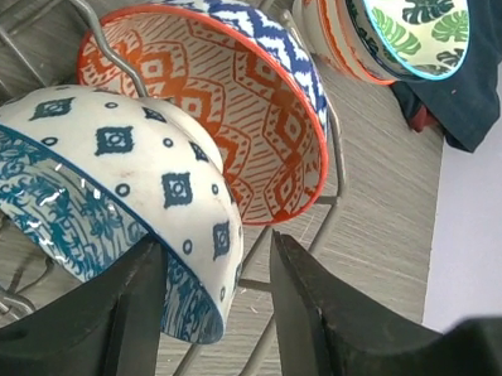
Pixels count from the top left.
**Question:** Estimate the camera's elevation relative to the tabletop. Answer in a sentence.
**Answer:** It's 22.7 cm up.

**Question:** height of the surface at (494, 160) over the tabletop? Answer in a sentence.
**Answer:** Its height is 4.3 cm.

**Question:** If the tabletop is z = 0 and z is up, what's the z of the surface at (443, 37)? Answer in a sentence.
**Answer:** It's 8.6 cm up.

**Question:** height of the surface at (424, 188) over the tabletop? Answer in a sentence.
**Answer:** It's 0.0 cm up.

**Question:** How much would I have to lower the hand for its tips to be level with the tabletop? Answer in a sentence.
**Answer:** The tips are 11.9 cm up.

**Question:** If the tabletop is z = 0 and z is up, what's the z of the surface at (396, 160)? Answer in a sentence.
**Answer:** It's 0.0 cm up.

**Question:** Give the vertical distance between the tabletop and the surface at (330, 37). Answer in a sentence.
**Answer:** Its height is 4.6 cm.

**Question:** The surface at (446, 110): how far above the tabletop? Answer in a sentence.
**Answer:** Its height is 3.1 cm.

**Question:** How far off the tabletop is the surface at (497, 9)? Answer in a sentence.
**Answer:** It's 5.7 cm up.

